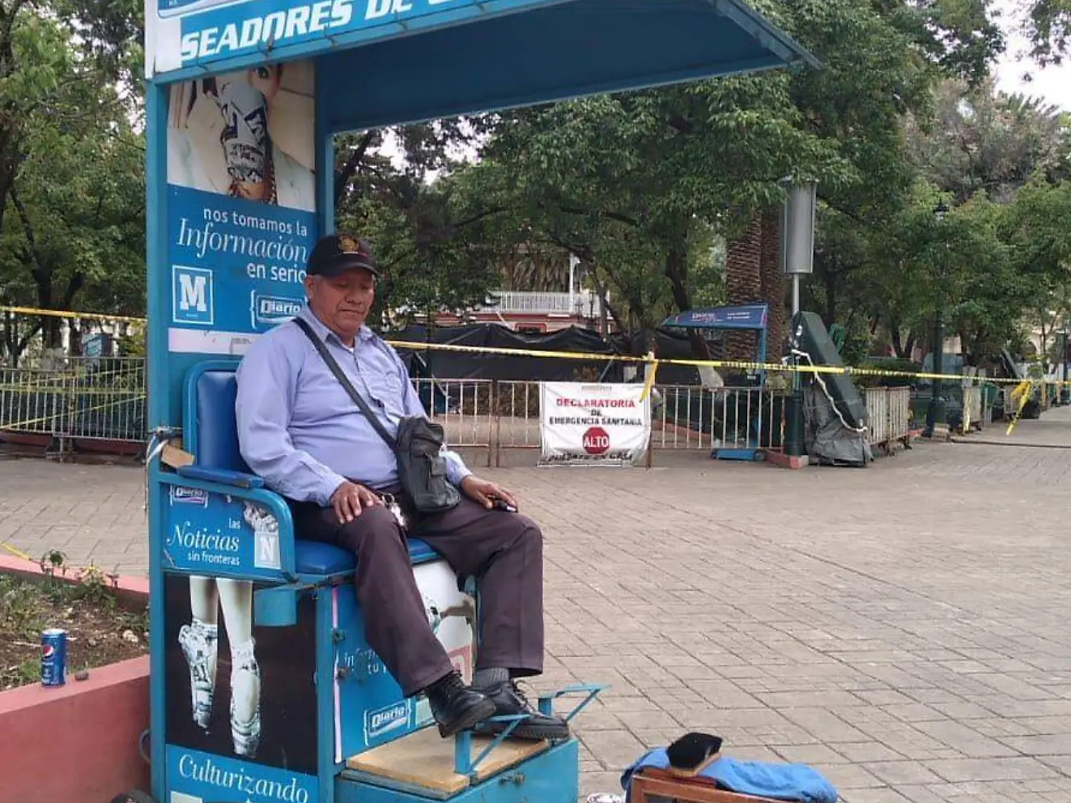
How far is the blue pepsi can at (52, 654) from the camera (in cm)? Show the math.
Edge pixels: (54, 628), (53, 687)
True size ≈ 17.8 cm
Apparent size = sqrt((54 - 53)^2 + (687 - 628)^2) = 59 px
Focal length ≈ 1040 px
Depth = focal length * true size / apparent size = 1040 * 17.8 / 59 = 313.8 cm
